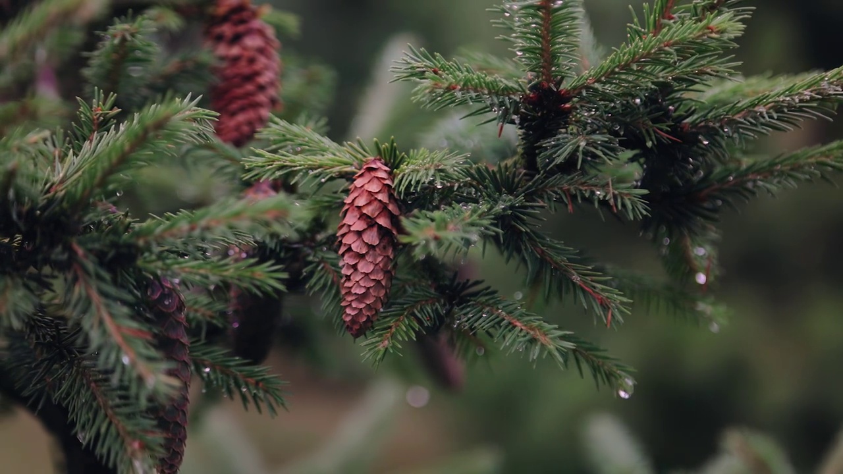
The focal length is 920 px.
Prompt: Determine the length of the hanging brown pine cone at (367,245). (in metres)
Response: 0.100 metres.

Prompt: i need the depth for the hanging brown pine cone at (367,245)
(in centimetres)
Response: 51.3 centimetres.

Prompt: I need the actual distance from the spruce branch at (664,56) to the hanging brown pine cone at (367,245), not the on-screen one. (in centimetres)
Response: 19.2 centimetres.

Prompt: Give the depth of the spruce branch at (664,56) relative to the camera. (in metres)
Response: 0.498 metres.

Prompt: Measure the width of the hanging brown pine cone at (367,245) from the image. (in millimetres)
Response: 30 millimetres.

